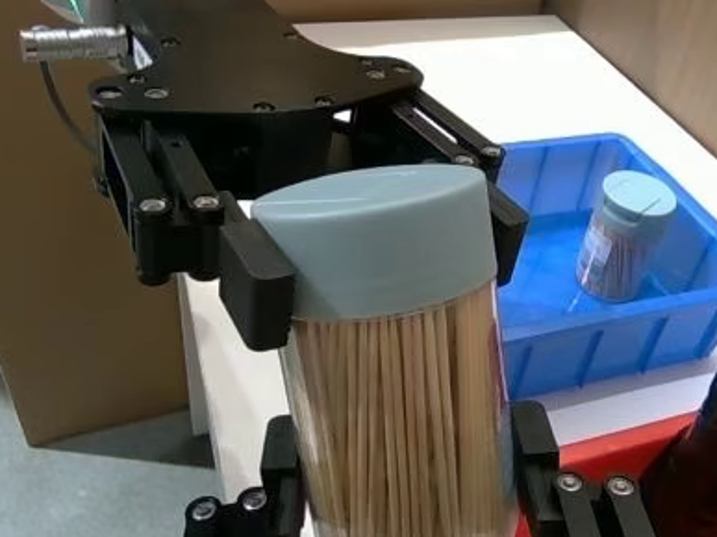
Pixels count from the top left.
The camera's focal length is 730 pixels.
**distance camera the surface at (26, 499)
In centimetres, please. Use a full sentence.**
Relative to the camera, the surface at (26, 499) sits at a depth of 104.0 centimetres.

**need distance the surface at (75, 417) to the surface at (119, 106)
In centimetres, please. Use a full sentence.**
The direct distance between the surface at (75, 417) and the surface at (119, 106) works out to 101.7 centimetres.

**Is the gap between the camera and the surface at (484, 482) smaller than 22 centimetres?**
Yes.

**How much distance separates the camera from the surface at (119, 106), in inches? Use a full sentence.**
The z-distance from the camera to the surface at (119, 106) is 6.5 inches.

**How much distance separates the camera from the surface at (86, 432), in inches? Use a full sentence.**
Relative to the camera, the surface at (86, 432) sits at a depth of 43.9 inches.

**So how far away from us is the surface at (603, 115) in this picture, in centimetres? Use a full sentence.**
The range from the camera to the surface at (603, 115) is 70.4 centimetres.

